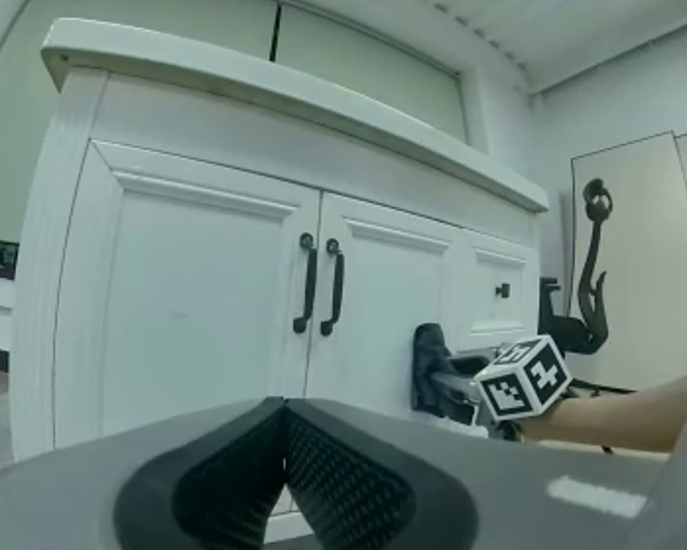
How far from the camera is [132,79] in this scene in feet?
0.78

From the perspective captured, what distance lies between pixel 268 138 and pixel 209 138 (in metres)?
0.07

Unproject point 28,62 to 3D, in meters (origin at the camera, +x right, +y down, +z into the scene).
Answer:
(-1.608, -1.142, 0.783)

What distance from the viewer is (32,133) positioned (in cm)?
84.6

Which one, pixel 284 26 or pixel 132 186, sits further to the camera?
pixel 284 26

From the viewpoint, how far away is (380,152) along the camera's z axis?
0.43 meters

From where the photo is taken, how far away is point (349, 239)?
0.40 m

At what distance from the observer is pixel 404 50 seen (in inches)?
82.03

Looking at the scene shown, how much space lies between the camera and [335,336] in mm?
381

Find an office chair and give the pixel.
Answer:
[593,261]

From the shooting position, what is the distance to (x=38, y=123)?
2.817 feet

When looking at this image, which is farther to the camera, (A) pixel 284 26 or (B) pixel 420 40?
(B) pixel 420 40

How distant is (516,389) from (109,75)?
22.48 inches

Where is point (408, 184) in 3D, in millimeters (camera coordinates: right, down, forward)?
(104, -140, 460)

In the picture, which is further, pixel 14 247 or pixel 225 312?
pixel 14 247

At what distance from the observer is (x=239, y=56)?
277 mm

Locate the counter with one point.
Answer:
(274,95)

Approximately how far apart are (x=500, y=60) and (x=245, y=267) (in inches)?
134.47

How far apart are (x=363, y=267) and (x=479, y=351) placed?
22.9 cm
